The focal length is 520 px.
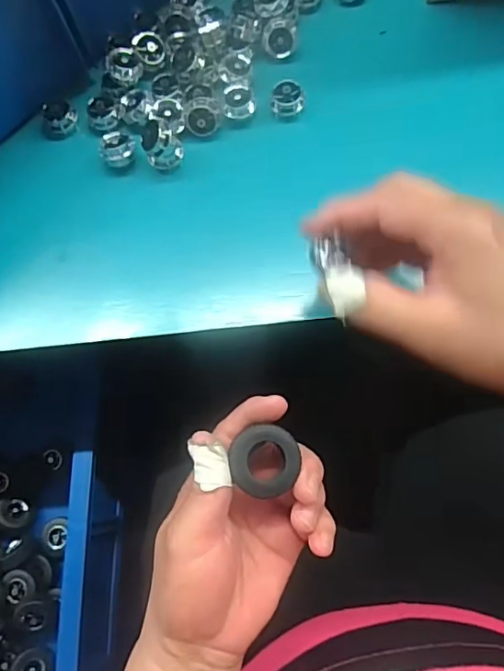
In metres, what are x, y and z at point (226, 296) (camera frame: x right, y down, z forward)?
(-0.016, -0.025, 0.340)

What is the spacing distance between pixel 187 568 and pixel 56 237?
233 mm

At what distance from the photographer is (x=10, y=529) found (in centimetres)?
51.7

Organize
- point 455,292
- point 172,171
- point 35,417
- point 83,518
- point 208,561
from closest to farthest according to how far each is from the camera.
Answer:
point 455,292
point 208,561
point 172,171
point 83,518
point 35,417

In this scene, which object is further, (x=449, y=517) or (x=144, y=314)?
(x=449, y=517)

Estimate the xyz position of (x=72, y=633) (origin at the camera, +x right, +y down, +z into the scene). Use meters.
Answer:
(-0.141, 0.234, 0.409)

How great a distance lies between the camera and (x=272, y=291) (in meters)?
0.341

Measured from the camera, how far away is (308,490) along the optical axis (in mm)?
266

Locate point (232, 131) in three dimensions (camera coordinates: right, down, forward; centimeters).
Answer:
(-1.4, -14.4, 37.0)

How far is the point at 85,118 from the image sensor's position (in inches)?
14.95

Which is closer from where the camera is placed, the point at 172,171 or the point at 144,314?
the point at 144,314

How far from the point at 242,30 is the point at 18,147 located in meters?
0.184

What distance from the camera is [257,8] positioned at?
1.253 feet

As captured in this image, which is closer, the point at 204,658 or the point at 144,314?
the point at 204,658

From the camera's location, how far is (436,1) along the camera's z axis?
399 mm

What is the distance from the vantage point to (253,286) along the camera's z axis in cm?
34.3

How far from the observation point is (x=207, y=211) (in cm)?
35.9

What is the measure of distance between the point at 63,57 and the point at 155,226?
14.3 cm

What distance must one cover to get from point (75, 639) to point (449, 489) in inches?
13.66

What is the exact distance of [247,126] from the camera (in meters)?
0.371

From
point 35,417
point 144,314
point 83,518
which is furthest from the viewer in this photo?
point 35,417

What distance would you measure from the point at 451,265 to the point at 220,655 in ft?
0.755

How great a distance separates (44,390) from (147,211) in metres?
0.271
